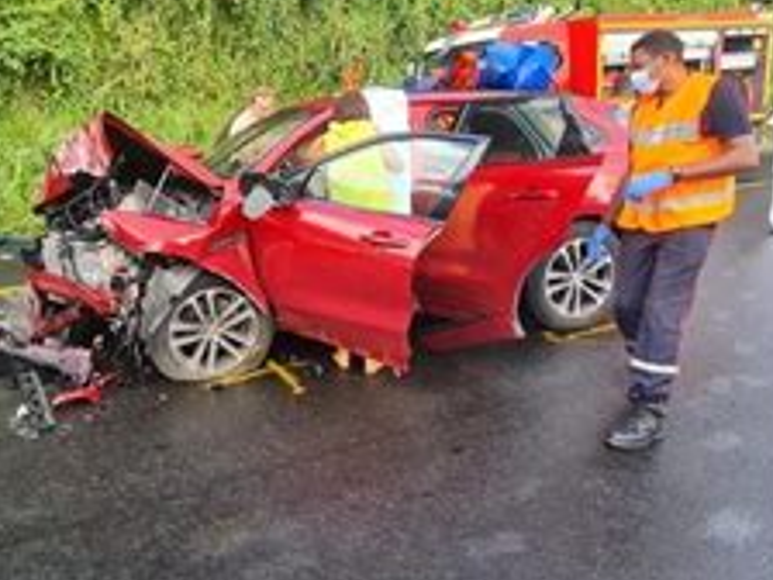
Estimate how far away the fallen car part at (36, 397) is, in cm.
456.8
